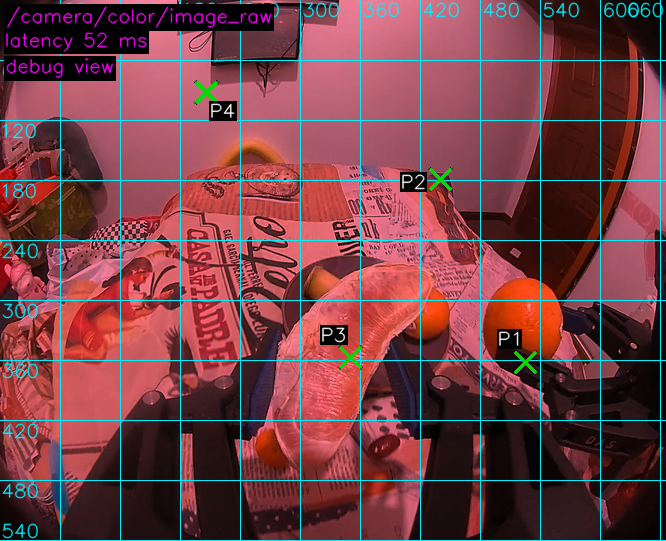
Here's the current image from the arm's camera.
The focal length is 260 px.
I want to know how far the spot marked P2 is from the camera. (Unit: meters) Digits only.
1.327

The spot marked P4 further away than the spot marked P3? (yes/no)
Yes

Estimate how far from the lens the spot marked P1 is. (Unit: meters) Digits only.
0.111

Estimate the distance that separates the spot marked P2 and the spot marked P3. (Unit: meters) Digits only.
1.472

